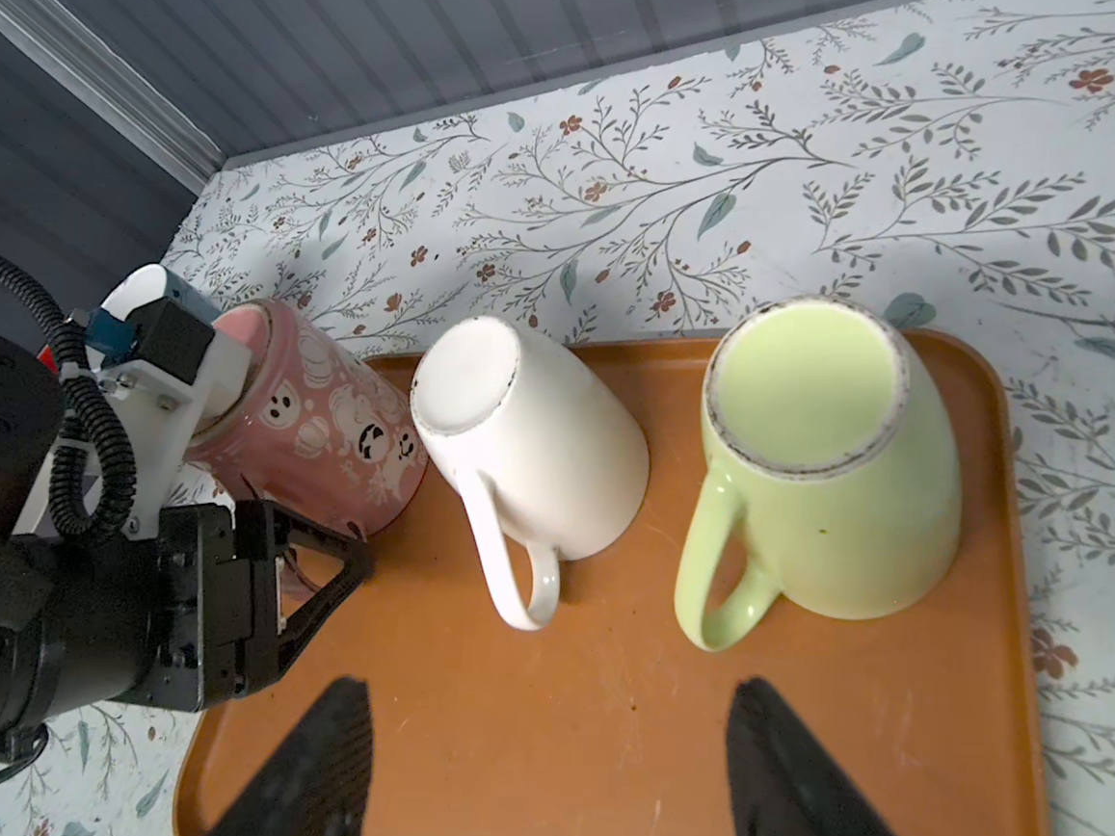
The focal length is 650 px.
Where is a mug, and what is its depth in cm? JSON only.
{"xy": [535, 443], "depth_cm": 25.1}
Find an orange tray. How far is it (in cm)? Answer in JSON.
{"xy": [547, 817], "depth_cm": 25.9}
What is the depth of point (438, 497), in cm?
36.8
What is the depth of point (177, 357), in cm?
26.1
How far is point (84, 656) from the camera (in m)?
0.20
